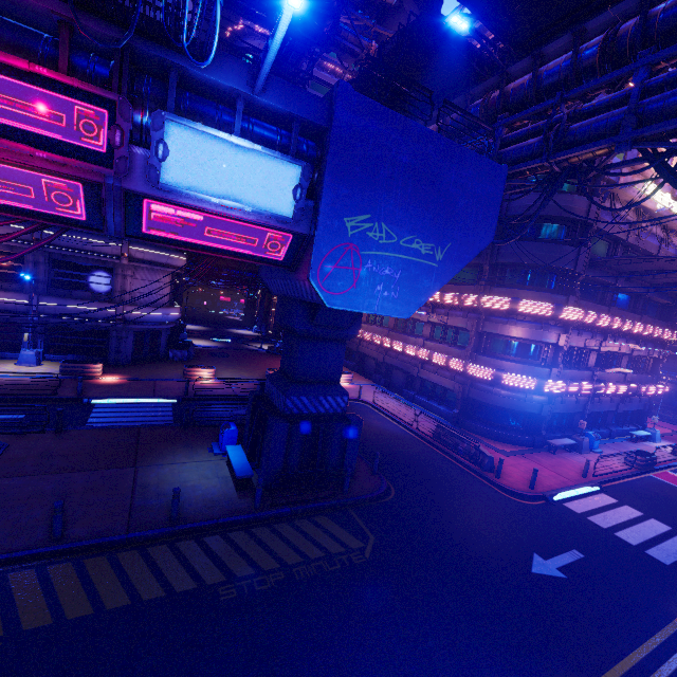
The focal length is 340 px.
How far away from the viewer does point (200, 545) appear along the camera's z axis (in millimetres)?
10102

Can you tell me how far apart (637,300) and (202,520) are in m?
32.9

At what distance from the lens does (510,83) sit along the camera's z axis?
608 inches

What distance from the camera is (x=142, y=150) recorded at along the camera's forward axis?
7.77 metres

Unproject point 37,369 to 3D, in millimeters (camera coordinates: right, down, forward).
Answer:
(-19671, 2040, 22125)

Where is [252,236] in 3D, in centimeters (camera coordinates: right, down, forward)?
(-246, -291, 966)

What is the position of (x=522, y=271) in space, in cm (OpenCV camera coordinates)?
(1205, -441, 2222)

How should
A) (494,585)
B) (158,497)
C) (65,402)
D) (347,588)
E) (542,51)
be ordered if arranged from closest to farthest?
(347,588), (494,585), (158,497), (542,51), (65,402)

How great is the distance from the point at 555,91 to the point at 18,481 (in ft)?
78.8

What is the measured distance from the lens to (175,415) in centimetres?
1898

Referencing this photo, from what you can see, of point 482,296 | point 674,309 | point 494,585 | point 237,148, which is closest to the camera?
point 237,148

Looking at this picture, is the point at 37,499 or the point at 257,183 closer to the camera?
the point at 257,183

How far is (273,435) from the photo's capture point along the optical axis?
12.8 meters

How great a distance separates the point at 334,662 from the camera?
7449 mm

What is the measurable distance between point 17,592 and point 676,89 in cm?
2201

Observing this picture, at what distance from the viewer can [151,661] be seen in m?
6.91

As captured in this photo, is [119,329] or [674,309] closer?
[119,329]

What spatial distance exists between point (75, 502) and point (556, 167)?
2070 centimetres

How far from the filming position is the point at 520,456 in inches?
811

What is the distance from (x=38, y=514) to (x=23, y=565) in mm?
1813

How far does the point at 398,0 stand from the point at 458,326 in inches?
1675

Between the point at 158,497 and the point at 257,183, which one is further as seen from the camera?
the point at 158,497

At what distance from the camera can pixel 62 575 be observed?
8.45m
